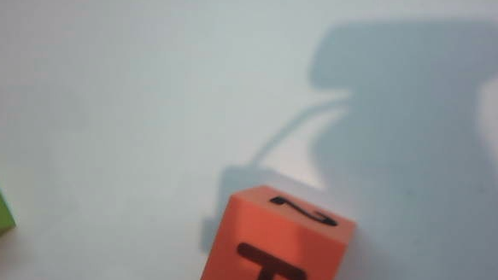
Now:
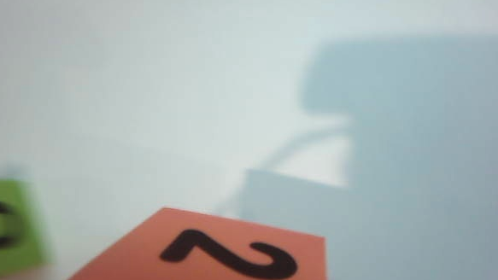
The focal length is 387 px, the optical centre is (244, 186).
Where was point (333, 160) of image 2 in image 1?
[204, 71]
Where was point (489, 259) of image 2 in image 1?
[333, 109]
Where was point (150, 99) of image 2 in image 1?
[58, 69]
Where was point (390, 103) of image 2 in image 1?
[230, 12]
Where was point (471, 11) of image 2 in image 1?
out of view
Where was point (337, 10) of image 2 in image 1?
out of view
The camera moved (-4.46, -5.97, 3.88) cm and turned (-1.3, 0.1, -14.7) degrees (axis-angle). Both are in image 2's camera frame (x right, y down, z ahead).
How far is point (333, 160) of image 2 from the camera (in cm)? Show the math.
Match in image 1: (204, 71)
Lens distortion: small
Corrected for the turn = (204, 71) rotated by (1.3, -0.1, 14.7) degrees = (235, 55)
Shift in y = 55 - 160 = -105 px
Pixels from centre = 55 - 186 = -131 px
Depth = (focal length · move down - pixels from centre · move ahead) / shift = (387 · (-5.97) - (-131) · 3.88) / (-105) = (-2310.39 - (-508.28)) / (-105) = -1802.11 / (-105) = 17.2 cm
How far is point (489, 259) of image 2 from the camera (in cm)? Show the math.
Match in image 1: (333, 109)
Lens distortion: small
Corrected for the turn = (333, 109) rotated by (1.3, -0.1, 14.7) degrees = (350, 125)
Shift in x = 350 - 489 = -139 px
Pixels from centre = 350 - 244 = 106 px
Depth = (focal length · move right - pixels from centre · move ahead) / shift = (387 · (-4.46) - 106 · 3.88) / (-139) = (-1726.02 - 411.28) / (-139) = -2137.3 / (-139) = 15.4 cm
